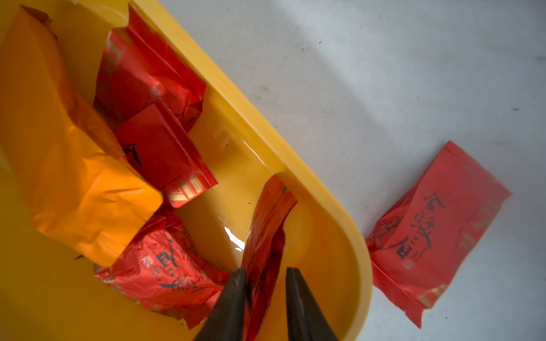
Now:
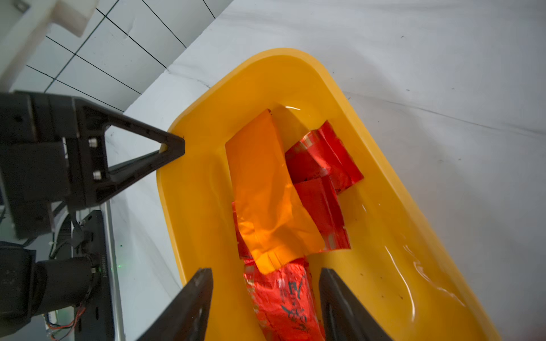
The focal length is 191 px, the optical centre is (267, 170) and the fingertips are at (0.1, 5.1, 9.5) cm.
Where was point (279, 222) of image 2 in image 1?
[85, 192]
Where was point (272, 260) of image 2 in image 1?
[109, 245]
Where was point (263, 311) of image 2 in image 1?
[145, 299]
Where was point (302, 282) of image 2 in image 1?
[172, 247]
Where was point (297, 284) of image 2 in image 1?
[168, 251]
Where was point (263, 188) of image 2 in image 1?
[50, 150]
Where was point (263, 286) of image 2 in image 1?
[127, 276]
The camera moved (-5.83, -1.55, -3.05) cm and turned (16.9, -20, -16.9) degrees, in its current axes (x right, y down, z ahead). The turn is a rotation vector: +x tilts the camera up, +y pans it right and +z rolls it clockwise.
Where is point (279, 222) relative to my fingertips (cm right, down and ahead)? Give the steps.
Same point in image 1: (85, 192)
Lens distortion: small
With the camera's turn undone = (85, 192) rotated by (-16.9, 20, 16.9) degrees = (173, 204)
Disparity in x = 173 - 279 = -106 px
Pixels from centre = 173 - 267 = -94 px
Depth = (focal length * move right - pixels from centre * move ahead) / disparity = (191 * (-5.83) - (-94) * (-3.05)) / (-106) = (-1113.53 - 286.7) / (-106) = -1400.23 / (-106) = 13.2 cm
Right of the camera ≈ 0.9 cm
Down from the camera ≈ 3.4 cm
From the fingertips = (right, down, depth) - fingertips = (0.9, 3.4, 13.2) - (0.1, 5.1, 9.5) = (0.8, -1.7, 3.7) cm
Between the fingers? no
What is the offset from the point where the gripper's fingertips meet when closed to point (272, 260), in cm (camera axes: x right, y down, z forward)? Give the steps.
Same point in image 1: (109, 245)
Lens distortion: small
With the camera's turn undone = (109, 245) rotated by (-16.9, 20, 16.9) degrees = (167, 255)
Disparity in x = 167 - 272 = -105 px
Pixels from centre = 167 - 267 = -100 px
Depth = (focal length * move right - pixels from centre * move ahead) / disparity = (191 * (-5.83) - (-100) * (-3.05)) / (-105) = (-1113.53 - 305) / (-105) = -1418.53 / (-105) = 13.5 cm
Right of the camera ≈ 0.4 cm
Down from the camera ≈ 5.9 cm
From the fingertips = (right, down, depth) - fingertips = (0.4, 5.9, 13.5) - (0.1, 5.1, 9.5) = (0.3, 0.8, 4.0) cm
Between the fingers? no
